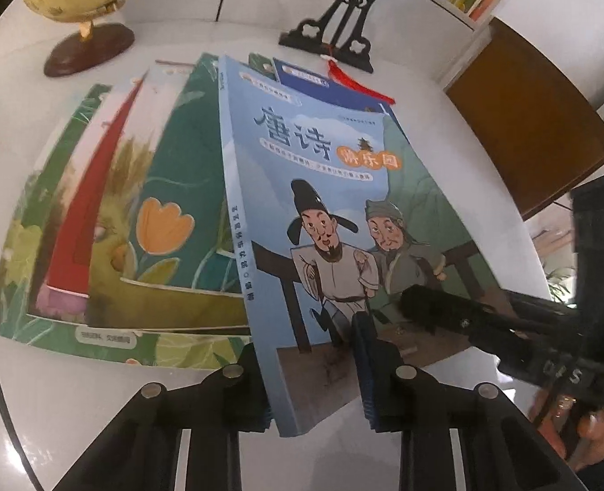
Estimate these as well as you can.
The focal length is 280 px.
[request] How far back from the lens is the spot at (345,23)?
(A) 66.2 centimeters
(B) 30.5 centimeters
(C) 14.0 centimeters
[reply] B
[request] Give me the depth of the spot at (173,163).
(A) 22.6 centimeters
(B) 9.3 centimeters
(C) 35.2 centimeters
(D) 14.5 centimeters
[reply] D
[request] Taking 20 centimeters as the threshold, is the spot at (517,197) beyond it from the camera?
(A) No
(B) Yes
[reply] B
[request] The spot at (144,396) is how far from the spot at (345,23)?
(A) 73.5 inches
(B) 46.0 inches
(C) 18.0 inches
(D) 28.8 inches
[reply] C
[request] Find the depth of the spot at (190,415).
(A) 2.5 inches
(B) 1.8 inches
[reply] A
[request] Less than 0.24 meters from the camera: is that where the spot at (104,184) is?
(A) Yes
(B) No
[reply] A
